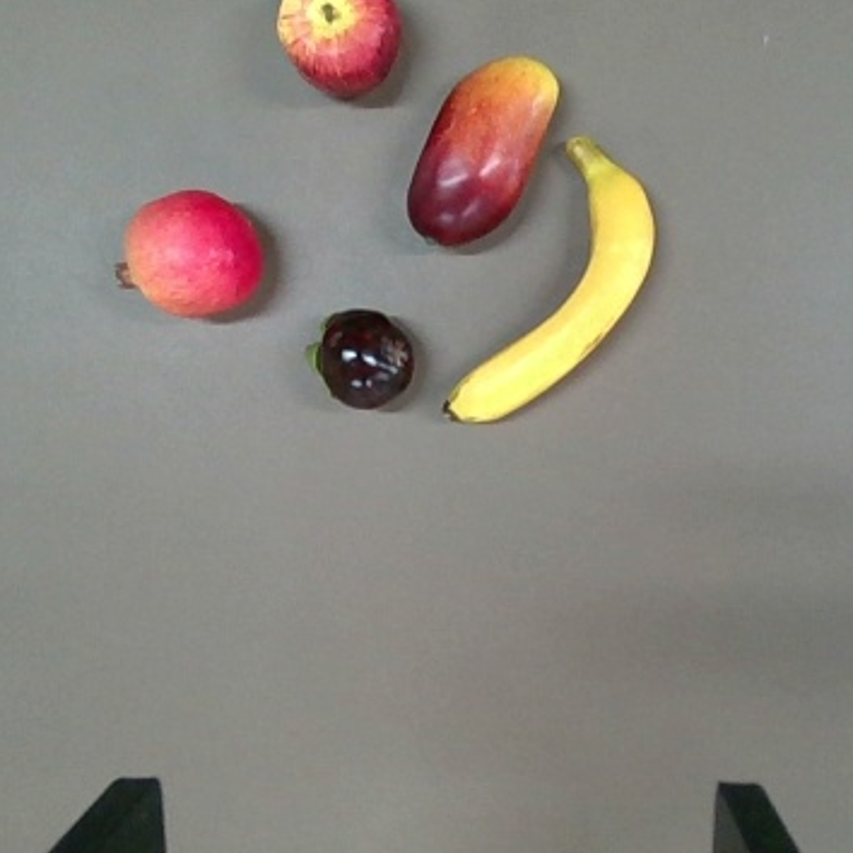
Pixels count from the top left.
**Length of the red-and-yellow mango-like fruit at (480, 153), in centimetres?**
Around 11.8 cm.

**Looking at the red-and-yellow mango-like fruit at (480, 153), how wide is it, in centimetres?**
Around 6.2 cm.

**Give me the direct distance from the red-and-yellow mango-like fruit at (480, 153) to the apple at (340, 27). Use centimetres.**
Around 10.4 cm.

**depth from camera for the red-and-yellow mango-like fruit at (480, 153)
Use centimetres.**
Around 54.1 cm.

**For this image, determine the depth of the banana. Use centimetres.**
Around 57.2 cm.

